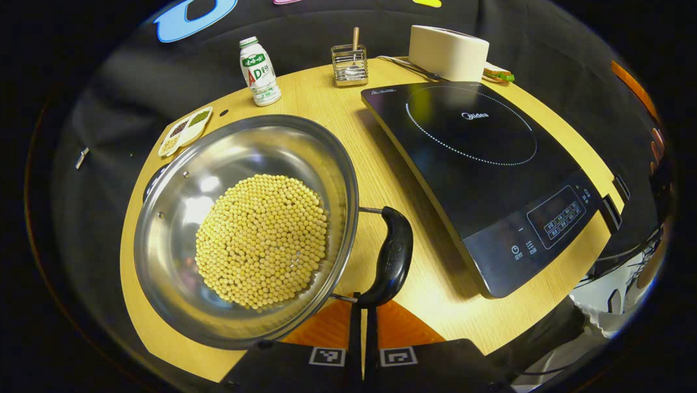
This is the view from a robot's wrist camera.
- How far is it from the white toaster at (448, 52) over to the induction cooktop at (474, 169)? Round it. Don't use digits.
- thirty-seven centimetres
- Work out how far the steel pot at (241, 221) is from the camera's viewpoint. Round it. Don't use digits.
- twenty-two centimetres
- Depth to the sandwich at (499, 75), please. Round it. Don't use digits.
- thirty-seven centimetres
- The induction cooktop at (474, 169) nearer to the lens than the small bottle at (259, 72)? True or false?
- true
